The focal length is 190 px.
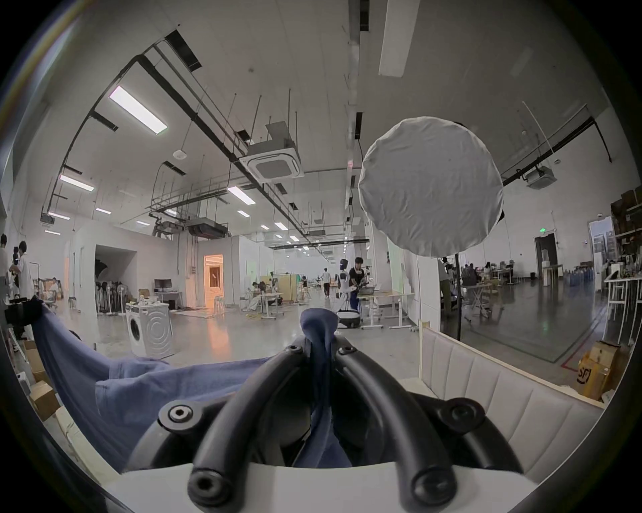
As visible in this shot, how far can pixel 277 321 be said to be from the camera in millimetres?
5073

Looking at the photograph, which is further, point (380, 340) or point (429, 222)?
point (380, 340)

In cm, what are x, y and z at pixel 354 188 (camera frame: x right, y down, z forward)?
(134.2, -274.0, 727.3)

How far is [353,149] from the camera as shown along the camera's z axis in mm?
4344

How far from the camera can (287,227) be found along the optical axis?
7815 millimetres

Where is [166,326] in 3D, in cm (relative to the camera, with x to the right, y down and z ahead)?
(-235.4, 106.2, 213.3)

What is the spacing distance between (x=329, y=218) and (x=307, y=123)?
450.2 centimetres

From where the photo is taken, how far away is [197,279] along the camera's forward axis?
6.80 meters

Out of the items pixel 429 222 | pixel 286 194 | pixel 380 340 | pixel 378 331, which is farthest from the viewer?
pixel 286 194

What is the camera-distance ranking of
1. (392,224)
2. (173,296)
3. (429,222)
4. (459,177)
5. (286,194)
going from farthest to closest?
(286,194) → (173,296) → (392,224) → (429,222) → (459,177)

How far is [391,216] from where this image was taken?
1.09 meters

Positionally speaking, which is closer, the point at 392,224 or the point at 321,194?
the point at 392,224

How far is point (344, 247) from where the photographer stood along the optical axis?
25.204 ft

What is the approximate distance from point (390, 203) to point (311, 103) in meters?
4.34

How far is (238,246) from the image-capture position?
275.65 inches

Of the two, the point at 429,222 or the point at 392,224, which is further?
the point at 392,224

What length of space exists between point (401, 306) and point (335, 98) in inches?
199.26

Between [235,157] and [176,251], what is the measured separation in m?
5.77

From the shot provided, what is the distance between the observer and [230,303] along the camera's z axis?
666.9 centimetres

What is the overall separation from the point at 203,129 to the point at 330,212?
6.55m

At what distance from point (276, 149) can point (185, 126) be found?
338.2 cm

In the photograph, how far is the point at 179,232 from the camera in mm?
6583

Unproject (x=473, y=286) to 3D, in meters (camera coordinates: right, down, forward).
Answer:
(3.310, 0.650, 3.221)
